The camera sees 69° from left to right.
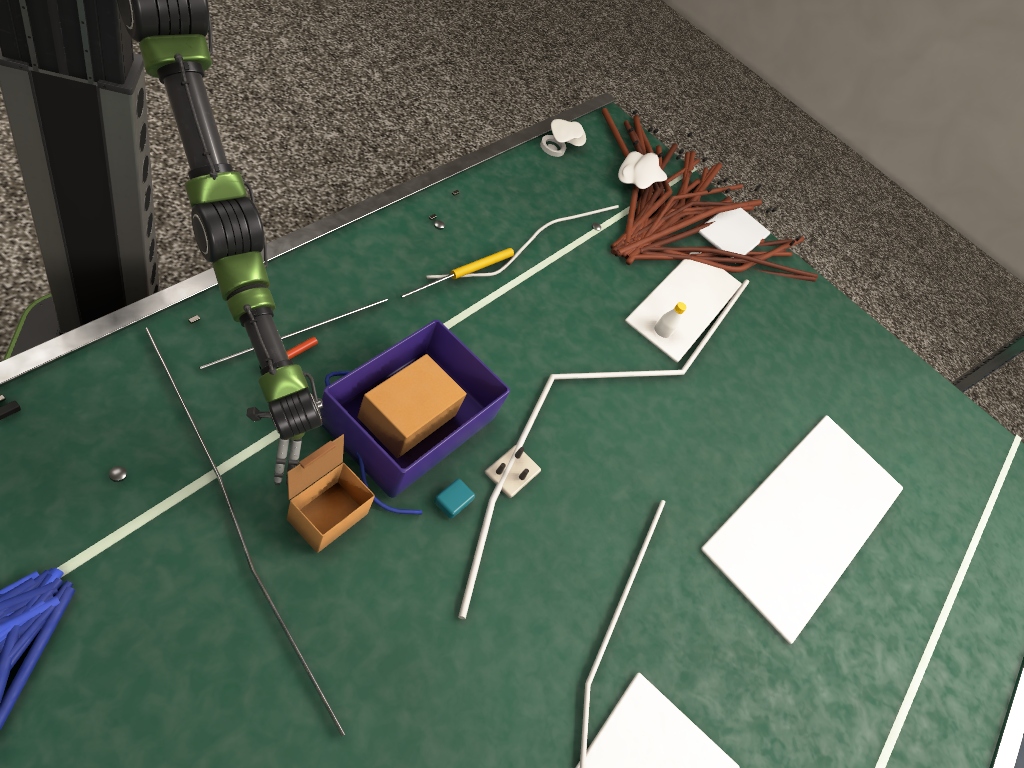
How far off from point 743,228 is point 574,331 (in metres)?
0.925

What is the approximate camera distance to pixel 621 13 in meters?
4.972

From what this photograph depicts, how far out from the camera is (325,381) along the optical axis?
168.9cm

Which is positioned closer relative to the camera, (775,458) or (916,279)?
(775,458)

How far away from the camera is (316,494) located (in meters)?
1.587

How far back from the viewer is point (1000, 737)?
1822 mm

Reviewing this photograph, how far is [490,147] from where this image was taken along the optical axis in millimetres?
2465

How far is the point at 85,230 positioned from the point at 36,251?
954mm

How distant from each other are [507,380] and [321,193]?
1.642 meters

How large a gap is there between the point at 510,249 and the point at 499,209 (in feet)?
0.673

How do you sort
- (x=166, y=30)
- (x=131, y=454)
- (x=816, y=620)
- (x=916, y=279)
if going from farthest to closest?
(x=916, y=279)
(x=816, y=620)
(x=131, y=454)
(x=166, y=30)

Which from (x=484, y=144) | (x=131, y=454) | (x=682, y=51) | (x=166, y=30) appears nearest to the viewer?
(x=166, y=30)

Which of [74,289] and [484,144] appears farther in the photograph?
[484,144]

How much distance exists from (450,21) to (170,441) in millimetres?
3458

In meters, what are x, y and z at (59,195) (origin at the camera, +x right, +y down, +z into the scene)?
(-1.047, -0.436, 1.727)

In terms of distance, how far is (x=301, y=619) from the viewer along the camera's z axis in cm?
145.7

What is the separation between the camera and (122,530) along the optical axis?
143.9cm

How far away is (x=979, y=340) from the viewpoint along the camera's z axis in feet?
13.662

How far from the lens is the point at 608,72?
176.60 inches

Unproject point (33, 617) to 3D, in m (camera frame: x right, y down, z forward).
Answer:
(-0.828, 0.404, 1.292)

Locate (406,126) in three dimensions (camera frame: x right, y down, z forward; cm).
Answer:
(-50.6, -123.6, 358.4)

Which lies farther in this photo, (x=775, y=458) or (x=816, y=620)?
(x=775, y=458)

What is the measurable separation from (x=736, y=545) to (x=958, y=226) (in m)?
3.958
